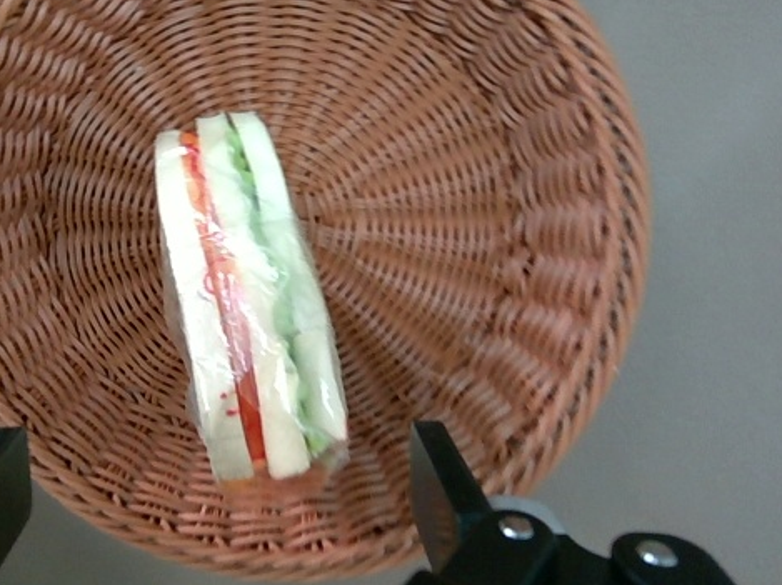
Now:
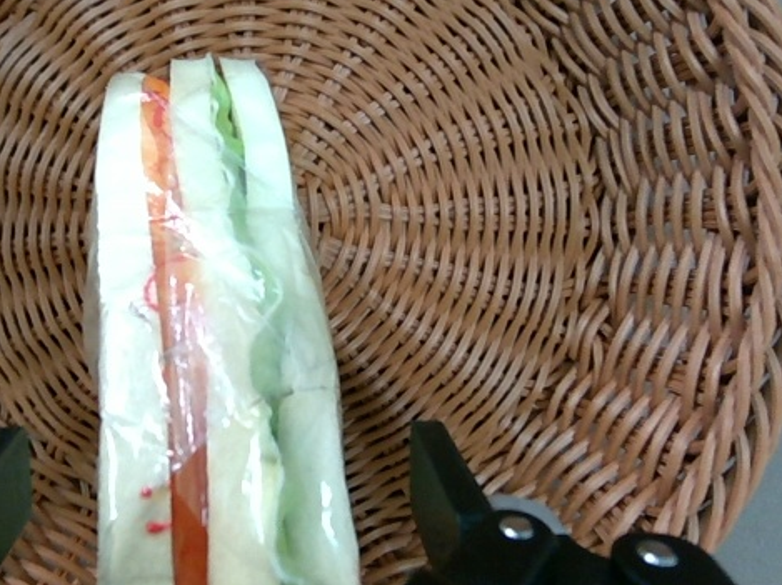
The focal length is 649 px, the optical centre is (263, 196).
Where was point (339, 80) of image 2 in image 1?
[316, 116]
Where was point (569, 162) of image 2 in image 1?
[489, 150]
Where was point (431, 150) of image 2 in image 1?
[387, 156]
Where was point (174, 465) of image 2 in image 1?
[236, 379]
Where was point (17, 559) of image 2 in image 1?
[140, 469]
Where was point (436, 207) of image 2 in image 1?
[396, 195]
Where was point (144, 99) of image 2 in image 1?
[182, 152]
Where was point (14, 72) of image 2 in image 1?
[85, 136]
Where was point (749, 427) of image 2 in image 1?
[612, 323]
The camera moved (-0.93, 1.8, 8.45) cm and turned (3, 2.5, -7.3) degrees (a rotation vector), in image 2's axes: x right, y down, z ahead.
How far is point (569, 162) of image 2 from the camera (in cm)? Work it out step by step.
Same point in image 1: (489, 150)
Lens distortion: small
Without the rotation = (489, 150) rotated by (-3, -2.5, 7.3) degrees = (459, 211)
Shift in x = 459 - 569 = -110 px
Pixels from centre = 459 - 263 = 196 px
Depth = (focal length * move right - pixels from centre * move ahead) / shift = (649 * (-0.93) - 196 * 8.45) / (-110) = (-603.57 - 1656.2) / (-110) = -2259.77 / (-110) = 20.5 cm
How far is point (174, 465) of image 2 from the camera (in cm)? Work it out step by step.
Same point in image 1: (236, 379)
Lens distortion: small
Without the rotation = (236, 379) rotated by (-3, -2.5, 7.3) degrees = (181, 410)
Shift in y = 410 - 465 = -55 px
Pixels from centre = 410 - 196 = 214 px
Depth = (focal length * move down - pixels from centre * move ahead) / shift = (649 * 1.8 - 214 * 8.45) / (-55) = (1168.2 - 1808.3) / (-55) = -640.1 / (-55) = 11.6 cm
